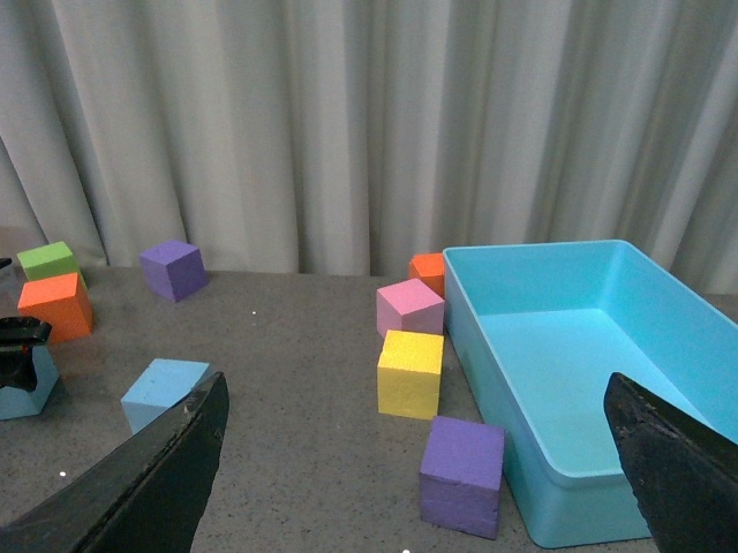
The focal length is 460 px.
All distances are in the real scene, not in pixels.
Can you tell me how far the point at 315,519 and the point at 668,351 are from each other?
40.5 centimetres

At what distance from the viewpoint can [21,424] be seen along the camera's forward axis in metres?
0.45

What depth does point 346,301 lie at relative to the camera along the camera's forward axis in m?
0.64

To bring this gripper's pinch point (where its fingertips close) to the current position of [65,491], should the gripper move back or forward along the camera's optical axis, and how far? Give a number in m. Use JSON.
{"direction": "back", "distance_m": 0.035}

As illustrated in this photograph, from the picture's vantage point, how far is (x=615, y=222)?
2.166ft

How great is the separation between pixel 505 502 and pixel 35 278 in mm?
640

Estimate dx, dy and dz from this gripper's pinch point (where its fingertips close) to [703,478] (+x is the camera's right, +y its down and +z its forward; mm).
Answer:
(47, 10, -26)

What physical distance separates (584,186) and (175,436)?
712 millimetres

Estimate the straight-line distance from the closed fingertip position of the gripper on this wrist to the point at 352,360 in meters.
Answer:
0.44

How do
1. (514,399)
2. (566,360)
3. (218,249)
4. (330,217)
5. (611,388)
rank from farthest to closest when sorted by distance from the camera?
1. (218,249)
2. (330,217)
3. (566,360)
4. (514,399)
5. (611,388)

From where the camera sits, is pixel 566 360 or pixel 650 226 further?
pixel 650 226

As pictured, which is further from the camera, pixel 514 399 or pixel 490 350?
pixel 490 350

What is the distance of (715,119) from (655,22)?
0.15 m

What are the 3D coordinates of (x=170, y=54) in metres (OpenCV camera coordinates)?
(-0.253, -0.289, 0.578)

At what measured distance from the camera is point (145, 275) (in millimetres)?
646

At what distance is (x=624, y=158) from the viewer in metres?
0.61

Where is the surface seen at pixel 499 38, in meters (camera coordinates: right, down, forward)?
(0.167, -0.314, 0.585)

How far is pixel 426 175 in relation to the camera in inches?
25.06

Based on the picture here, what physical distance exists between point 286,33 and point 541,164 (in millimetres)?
371

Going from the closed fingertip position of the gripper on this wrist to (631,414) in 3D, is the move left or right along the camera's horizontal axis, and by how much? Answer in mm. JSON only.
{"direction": "right", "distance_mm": 44}

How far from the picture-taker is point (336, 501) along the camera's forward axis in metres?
0.38

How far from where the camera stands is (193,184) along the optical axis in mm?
668

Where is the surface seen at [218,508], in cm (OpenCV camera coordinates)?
(-12.3, 18.5, 37.1)

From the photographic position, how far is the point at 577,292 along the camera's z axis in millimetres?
602

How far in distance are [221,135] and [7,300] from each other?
387 millimetres

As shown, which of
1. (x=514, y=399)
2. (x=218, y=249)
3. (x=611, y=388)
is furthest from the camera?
(x=218, y=249)

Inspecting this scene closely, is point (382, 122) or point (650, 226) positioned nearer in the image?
point (382, 122)
